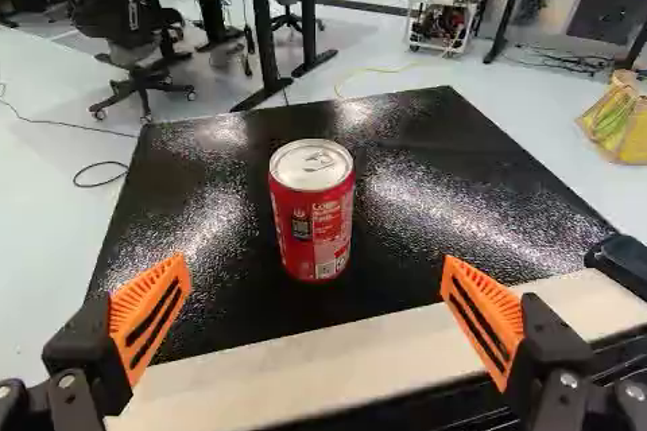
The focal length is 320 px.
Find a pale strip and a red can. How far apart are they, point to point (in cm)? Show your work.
Pale strip: pixel (252, 387), depth ≈ 21.5 cm
Red can: pixel (312, 178), depth ≈ 20.0 cm
Offset across the image ≈ 14.5 cm
Depth offset = 21.5 - 20.0 = 1.5 cm
Distance = √(offset across the image² + depth offset²) = √(14.5² + 1.5²) = 14.6 cm
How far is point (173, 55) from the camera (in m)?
2.671
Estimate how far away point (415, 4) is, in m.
2.866
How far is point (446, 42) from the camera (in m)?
2.619
